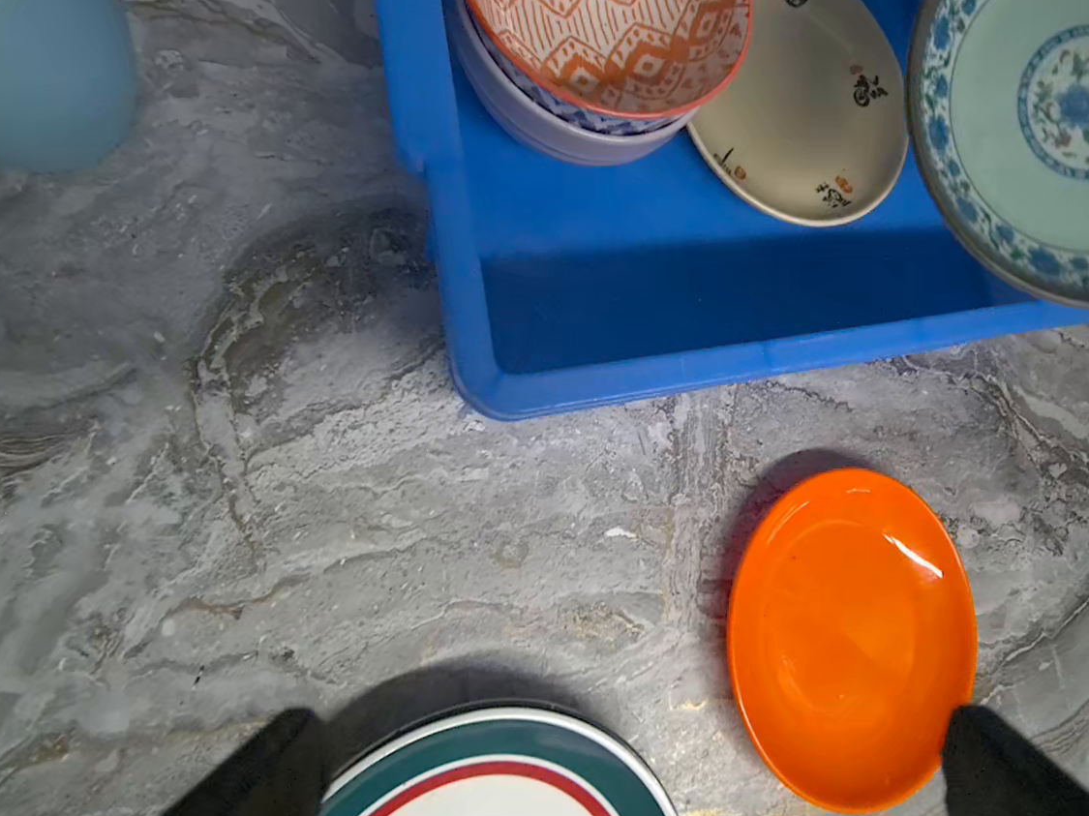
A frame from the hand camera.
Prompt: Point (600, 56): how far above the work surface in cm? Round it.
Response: It's 4 centimetres up.

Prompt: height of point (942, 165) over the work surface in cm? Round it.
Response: It's 13 centimetres up.

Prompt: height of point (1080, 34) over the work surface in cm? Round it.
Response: It's 15 centimetres up.

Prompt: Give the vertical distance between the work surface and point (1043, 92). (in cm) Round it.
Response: Its height is 14 centimetres.

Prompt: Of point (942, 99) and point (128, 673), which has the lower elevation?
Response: It's point (128, 673).

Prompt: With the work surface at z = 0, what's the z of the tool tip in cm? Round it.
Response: I'd estimate 20 centimetres.

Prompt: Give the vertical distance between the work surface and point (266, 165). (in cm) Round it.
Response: It's 0 centimetres up.

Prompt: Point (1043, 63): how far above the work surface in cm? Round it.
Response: Its height is 14 centimetres.

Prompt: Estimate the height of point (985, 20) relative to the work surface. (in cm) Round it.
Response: It's 14 centimetres up.

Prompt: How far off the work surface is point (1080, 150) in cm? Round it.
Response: It's 14 centimetres up.

